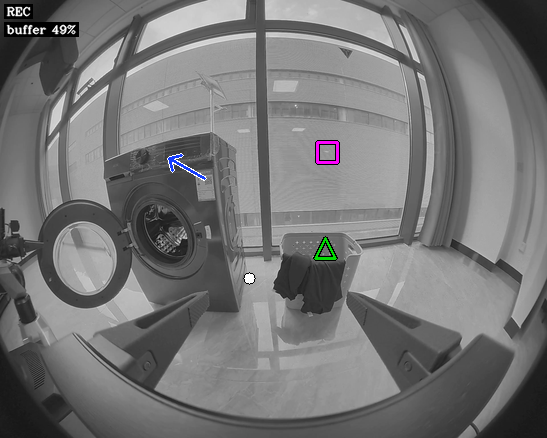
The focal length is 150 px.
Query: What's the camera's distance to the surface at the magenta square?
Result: The surface at the magenta square sits about 108.0 cm away.
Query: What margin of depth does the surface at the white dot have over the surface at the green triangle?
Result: Around 14.3 cm, I think.
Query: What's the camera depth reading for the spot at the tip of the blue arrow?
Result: About 44.1 cm from the camera.
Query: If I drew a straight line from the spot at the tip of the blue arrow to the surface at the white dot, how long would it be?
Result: Somewhere around 86.0 cm.
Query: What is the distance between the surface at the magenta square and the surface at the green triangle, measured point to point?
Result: My estimate is 75.0 cm.
